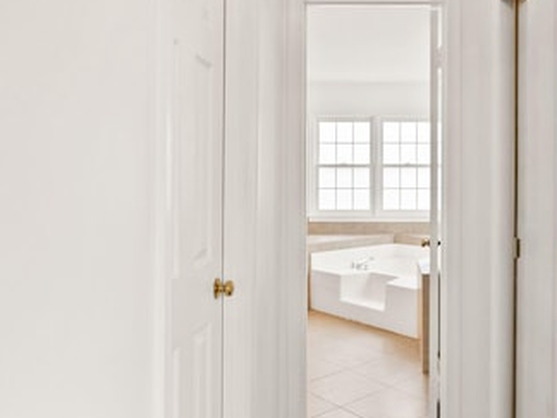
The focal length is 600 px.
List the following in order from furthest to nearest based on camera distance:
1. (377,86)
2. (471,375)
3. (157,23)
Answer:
(377,86) → (471,375) → (157,23)

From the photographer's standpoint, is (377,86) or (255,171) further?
(377,86)

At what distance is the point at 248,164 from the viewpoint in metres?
2.14

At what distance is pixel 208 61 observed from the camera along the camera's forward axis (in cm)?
192

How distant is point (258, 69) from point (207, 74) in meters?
0.34

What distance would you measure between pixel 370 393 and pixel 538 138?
7.46 feet

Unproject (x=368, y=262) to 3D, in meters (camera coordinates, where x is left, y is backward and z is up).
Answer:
(-1.01, -6.54, -0.59)

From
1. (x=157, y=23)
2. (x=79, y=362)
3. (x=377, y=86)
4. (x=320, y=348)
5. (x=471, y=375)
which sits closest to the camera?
(x=79, y=362)

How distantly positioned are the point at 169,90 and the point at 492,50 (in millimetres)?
1803

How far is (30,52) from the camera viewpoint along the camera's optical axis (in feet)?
2.57

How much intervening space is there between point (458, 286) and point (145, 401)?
1816mm

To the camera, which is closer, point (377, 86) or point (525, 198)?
point (525, 198)

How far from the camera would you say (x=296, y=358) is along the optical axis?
2785 millimetres

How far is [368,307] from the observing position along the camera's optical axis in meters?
5.51

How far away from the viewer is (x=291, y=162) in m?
2.73

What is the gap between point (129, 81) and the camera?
3.54 feet

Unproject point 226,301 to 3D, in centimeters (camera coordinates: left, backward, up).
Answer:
(17, -209, -31)

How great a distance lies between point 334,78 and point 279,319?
5.02 meters

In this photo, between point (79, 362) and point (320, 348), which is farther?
point (320, 348)

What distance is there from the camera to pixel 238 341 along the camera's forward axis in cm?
208

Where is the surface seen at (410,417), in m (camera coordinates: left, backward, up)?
(-0.75, -3.35, -1.18)

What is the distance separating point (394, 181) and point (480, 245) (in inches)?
188

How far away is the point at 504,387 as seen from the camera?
251 cm
